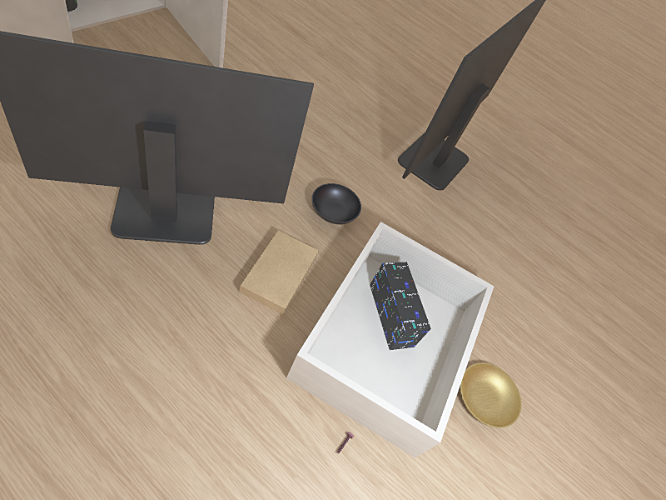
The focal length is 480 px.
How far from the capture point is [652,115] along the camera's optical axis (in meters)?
2.042

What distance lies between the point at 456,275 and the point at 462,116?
19.09 inches

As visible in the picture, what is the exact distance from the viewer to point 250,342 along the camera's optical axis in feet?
3.285

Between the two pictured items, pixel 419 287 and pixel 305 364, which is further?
pixel 419 287

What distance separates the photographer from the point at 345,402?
92.1cm

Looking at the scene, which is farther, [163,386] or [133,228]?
[133,228]

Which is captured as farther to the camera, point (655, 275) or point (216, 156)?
point (655, 275)

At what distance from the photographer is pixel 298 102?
0.903 meters

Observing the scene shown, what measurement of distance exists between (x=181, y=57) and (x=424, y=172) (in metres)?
0.833

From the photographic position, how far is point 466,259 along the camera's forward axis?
1291 millimetres

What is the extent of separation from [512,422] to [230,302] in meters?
0.654

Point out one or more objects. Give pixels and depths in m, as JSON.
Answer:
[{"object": "box", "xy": [279, 272], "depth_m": 1.084}, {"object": "bowl", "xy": [336, 203], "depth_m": 1.286}]

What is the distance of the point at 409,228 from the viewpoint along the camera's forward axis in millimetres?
1304

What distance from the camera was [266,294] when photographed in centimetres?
104.2

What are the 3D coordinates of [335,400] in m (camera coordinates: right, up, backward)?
(0.004, -0.295, -0.939)

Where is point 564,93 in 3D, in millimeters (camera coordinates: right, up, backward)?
(952, 641, -1961)

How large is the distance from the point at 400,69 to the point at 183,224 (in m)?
1.062

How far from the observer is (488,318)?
1193mm
